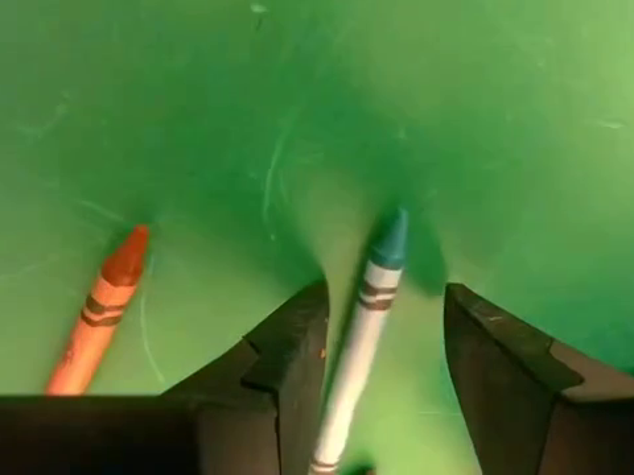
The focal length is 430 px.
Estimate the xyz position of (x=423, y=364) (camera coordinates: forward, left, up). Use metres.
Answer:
(0.119, -0.030, -0.036)

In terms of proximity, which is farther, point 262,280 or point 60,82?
point 262,280

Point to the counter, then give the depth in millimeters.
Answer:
[527, 120], 91 millimeters

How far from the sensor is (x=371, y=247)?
101mm

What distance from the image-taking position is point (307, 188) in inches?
3.69

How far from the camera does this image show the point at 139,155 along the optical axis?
0.290 feet

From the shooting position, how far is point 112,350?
0.108 meters

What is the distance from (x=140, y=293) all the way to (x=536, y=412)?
0.277 ft

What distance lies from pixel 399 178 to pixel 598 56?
5.0 centimetres

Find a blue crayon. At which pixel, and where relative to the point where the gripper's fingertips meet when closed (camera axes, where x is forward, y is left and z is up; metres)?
(362,331), offset (-0.003, 0.009, -0.006)

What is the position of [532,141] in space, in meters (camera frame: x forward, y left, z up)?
(0.093, -0.049, 0.022)

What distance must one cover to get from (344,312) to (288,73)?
0.190 feet

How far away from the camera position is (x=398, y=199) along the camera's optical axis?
0.097m

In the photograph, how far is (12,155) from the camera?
0.087 m

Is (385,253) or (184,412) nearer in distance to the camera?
(184,412)

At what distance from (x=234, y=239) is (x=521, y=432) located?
0.222ft

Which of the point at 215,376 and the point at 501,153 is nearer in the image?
the point at 215,376

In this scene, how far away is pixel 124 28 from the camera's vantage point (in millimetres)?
78

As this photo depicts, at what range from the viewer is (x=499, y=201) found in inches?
3.89
